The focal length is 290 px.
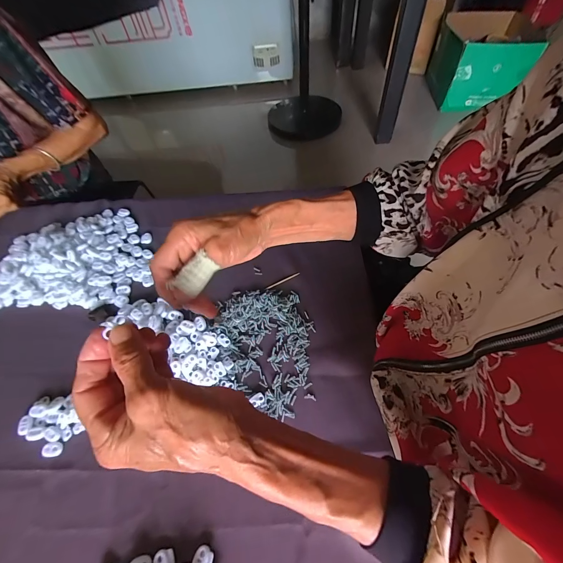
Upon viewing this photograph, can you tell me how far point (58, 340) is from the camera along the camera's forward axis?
41.8 cm

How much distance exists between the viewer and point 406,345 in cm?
33.2

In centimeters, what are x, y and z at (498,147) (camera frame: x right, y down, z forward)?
(17.5, -10.9, 23.2)

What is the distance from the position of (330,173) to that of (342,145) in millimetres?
174

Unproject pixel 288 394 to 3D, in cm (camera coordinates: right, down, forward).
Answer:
(0.8, 14.1, 35.6)

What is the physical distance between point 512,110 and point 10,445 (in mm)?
604

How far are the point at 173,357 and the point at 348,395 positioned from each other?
23.1 centimetres

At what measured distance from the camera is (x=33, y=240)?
51.0 cm

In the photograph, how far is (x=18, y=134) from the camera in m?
0.54

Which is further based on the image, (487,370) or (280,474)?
(487,370)

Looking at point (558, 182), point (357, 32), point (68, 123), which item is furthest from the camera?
point (357, 32)

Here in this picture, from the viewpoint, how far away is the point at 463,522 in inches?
7.44

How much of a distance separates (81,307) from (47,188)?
1.193 feet

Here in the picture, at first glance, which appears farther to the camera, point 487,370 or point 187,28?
point 187,28

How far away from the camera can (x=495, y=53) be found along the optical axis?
52.06 inches

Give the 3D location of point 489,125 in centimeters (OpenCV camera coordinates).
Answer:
(17.2, -12.8, 23.7)

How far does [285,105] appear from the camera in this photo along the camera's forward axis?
5.747 feet

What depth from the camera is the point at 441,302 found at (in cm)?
30.8

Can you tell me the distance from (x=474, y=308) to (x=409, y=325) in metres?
0.08

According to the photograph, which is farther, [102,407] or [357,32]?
[357,32]

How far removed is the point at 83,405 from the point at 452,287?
32.6cm

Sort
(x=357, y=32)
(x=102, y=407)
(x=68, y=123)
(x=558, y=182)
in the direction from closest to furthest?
(x=102, y=407)
(x=558, y=182)
(x=68, y=123)
(x=357, y=32)

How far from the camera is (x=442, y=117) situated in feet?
5.88
